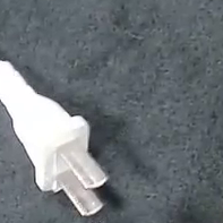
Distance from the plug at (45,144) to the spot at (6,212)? Approximately 3.3 cm.
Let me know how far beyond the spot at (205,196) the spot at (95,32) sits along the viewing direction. Approximately 2.1 cm.
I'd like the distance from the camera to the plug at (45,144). Approximately 13.6 cm.
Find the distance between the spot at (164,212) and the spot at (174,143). Approximately 1.9 cm.
